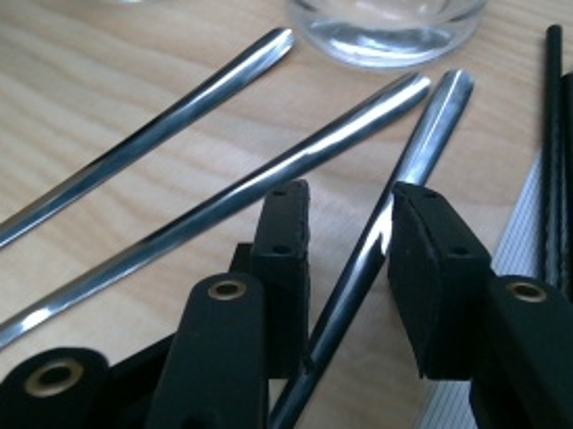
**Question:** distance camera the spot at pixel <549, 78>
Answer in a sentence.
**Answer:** The distance between the lens and the spot at pixel <549, 78> is 126 millimetres.

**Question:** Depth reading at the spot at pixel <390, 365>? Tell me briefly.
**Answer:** The depth of the spot at pixel <390, 365> is 102 millimetres.

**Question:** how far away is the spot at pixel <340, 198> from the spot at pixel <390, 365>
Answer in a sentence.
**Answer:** Taking depth into account, the spot at pixel <390, 365> and the spot at pixel <340, 198> are 43 millimetres apart.

